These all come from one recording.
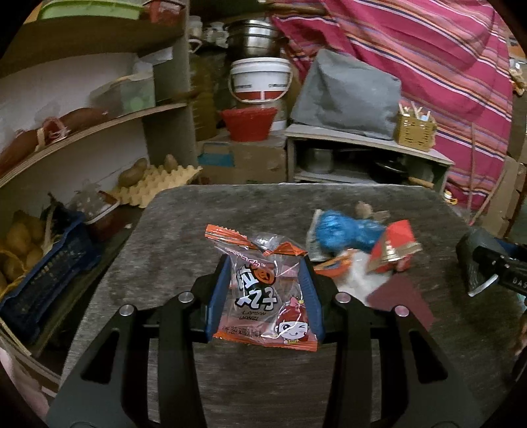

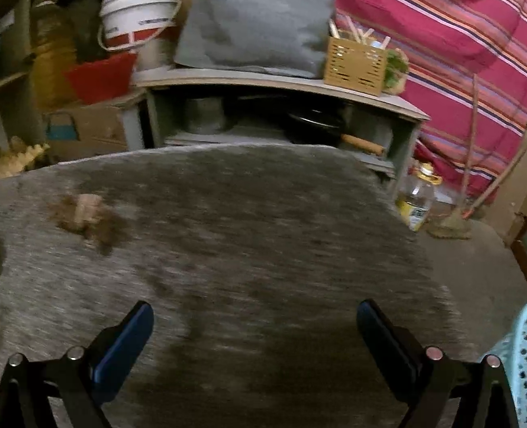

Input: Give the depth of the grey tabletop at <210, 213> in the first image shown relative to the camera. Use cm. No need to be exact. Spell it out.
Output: Thirty-six centimetres.
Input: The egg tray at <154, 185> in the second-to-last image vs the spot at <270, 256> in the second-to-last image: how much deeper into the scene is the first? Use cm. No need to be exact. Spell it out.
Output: Fifty-two centimetres.
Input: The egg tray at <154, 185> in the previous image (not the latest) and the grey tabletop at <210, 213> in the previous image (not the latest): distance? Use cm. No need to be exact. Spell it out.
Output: Forty-one centimetres.
